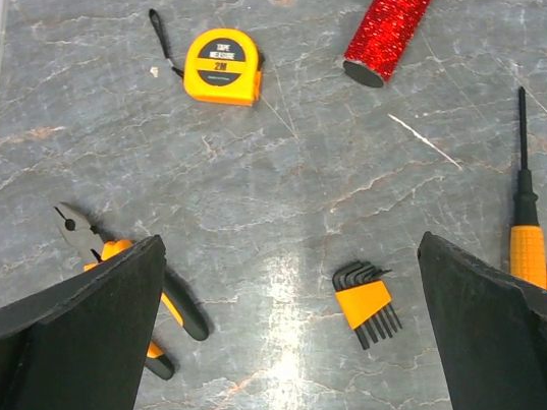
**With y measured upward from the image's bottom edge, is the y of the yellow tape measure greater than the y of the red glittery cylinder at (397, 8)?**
no

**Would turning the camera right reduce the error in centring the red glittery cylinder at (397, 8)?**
yes

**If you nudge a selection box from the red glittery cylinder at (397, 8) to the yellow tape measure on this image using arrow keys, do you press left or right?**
left

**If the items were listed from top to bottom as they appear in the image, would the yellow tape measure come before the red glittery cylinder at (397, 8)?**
no

